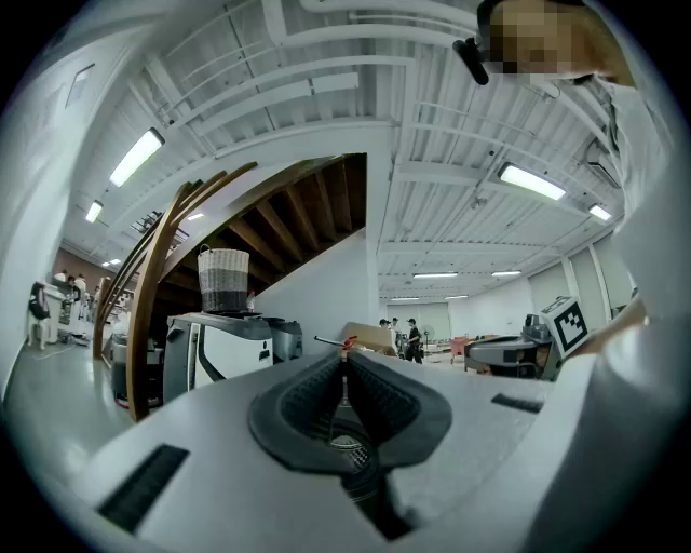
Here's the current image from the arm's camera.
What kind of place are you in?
You are in a large, open indoor space that looks like a workshop or warehouse.
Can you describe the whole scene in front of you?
Your black gripper fingers point into a big, bright room with a white ceiling full of beams and pipes. On the left, a two-tone woven basket sits on a white and dark container in front of a wooden staircase. A person in a light top is close by on the right, and a few people in dark clothes stand farther back.
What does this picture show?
A wide fisheye view from your gripper shows a large white-walled indoor space with a wooden staircase, a woven basket on top of a bin-like container, and a person close by on the right.
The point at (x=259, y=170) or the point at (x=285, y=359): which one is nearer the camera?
The point at (x=259, y=170).
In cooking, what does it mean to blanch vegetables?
Boil them briefly, then cool them in ice water.
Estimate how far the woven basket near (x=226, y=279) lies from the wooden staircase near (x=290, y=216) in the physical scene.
About 2.9 feet.
